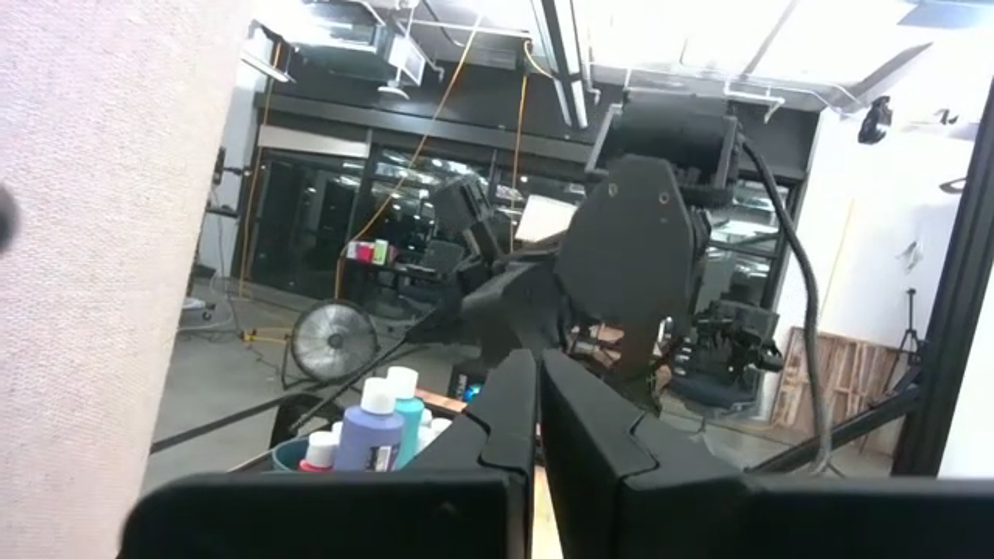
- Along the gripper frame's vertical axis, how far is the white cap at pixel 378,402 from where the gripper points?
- Down by 17.6 cm.
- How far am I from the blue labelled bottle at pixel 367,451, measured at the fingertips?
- 32.7 cm.
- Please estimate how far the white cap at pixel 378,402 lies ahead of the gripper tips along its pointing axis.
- 25.6 cm.
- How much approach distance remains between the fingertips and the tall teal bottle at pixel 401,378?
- 30.1 cm.
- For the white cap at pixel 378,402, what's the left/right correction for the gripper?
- Left by 11.1 cm.
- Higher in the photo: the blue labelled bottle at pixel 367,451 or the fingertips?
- The fingertips.
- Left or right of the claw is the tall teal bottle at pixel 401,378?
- Left.
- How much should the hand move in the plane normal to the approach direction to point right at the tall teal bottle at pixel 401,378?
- Left by 10.1 cm / down by 17.9 cm.
